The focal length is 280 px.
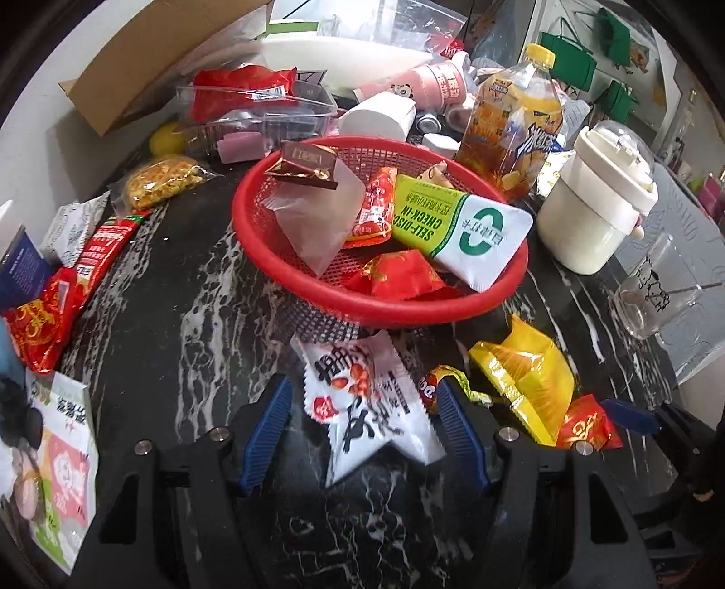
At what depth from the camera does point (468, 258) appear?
14.2 centimetres

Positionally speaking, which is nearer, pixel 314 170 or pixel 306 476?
pixel 306 476

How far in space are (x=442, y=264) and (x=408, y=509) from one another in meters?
0.133

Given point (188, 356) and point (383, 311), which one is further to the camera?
point (188, 356)

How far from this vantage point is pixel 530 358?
0.132 m

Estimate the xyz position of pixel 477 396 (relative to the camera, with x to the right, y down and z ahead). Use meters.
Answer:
(0.064, 0.049, 0.138)

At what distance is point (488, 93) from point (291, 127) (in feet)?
0.724

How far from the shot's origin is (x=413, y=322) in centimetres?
10.6

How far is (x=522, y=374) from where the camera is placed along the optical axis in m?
0.130

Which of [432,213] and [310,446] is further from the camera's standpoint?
[432,213]

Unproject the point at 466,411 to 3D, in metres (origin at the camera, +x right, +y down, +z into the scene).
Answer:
(0.037, 0.037, 0.088)

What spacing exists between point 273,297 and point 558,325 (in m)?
0.224

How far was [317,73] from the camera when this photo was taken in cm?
34.1

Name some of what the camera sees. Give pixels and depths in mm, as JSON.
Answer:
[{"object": "white snack packet", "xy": [363, 403], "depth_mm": 104}, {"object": "counter", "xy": [181, 281], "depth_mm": 167}, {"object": "red basket", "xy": [290, 277], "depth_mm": 105}]

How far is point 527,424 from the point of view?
119mm

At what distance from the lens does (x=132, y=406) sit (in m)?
0.113

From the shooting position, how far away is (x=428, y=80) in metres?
0.320

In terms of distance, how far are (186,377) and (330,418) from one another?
9.1cm
